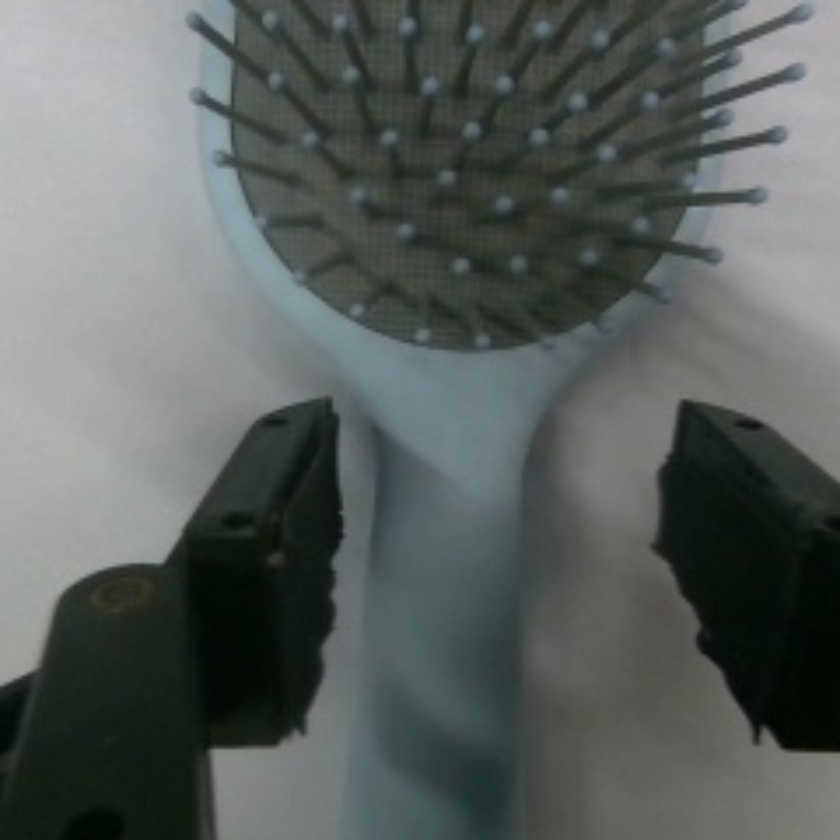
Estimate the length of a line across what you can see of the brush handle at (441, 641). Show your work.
Physical size ≈ 1.9 cm
Edges: (365, 636), (519, 647)
Size in pixels = √((519 - 365)² + (647 - 636)²) = 154 px
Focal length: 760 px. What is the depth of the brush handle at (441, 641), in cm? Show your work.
Depth = focal length × physical size / size in pixels = 760 × 1.9 / 154 = 9.4 cm
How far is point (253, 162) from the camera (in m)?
0.088
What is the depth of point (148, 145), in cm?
11.5
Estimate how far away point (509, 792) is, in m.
0.098
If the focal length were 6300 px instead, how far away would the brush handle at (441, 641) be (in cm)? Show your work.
Depth = focal length × physical size / size in pixels = 6300 × 1.9 / 154 = 77.7 cm
